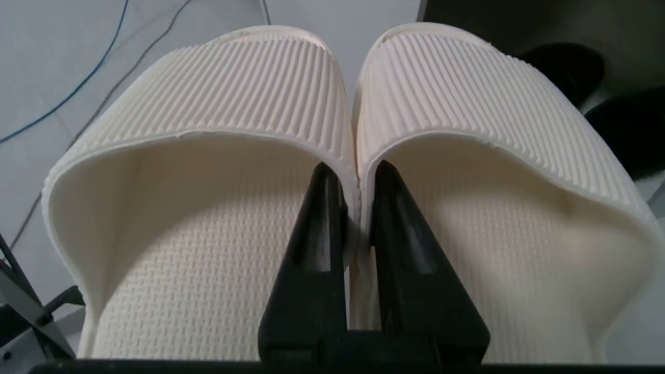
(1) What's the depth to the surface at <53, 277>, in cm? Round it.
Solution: About 84 cm from the camera.
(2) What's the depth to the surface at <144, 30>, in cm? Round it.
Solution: About 116 cm from the camera.
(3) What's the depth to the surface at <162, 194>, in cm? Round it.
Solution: About 15 cm from the camera.
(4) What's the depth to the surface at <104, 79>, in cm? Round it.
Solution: About 110 cm from the camera.
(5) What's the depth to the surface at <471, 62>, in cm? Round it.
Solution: About 17 cm from the camera.
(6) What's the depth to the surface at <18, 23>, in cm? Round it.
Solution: About 123 cm from the camera.
